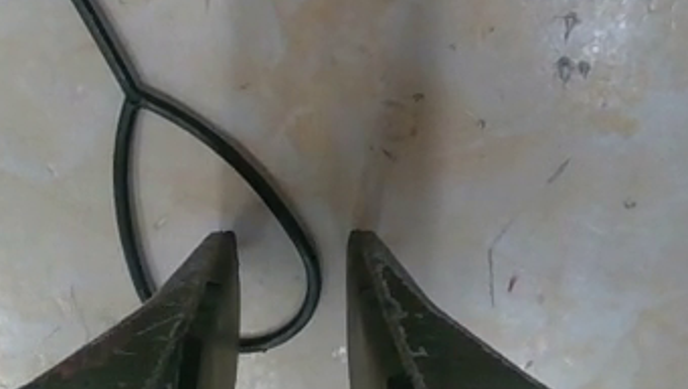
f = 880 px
Estimate the extra distance from the camera to the spot at pixel column 164, row 266 compared with the spot at pixel column 425, row 310. [cm] Roughly is fine. Spell it out.
Five centimetres.
What is the depth value of the spot at pixel column 17, row 331 in cm? Roughly is fine. Spell it out.
Seventeen centimetres.
Could you estimate how far the spot at pixel column 134, row 49 is from the camera in cm? Roughly is fine. Spell it out.
Fourteen centimetres.
Estimate the camera's range to the spot at pixel column 549, row 37. [cm] Roughly is fine. Spell it out.
Thirteen centimetres.
i need the depth for the spot at pixel column 442, row 294
[cm] Roughly is fine. Spell it out.
Sixteen centimetres.
How far from the camera would you say the spot at pixel column 359, row 315 is in cm? Roughly is fine. Spell it out.
Fourteen centimetres.
Tell me how far it is between the spot at pixel column 442, row 294 and the spot at pixel column 17, row 331. [cm] Roughly is fine. Spell it out.
Eight centimetres.
Report the point-to-point distance between the spot at pixel column 425, row 310 and the spot at pixel column 549, row 37. [cm] Roughly is fine. Spell it out.
Five centimetres.
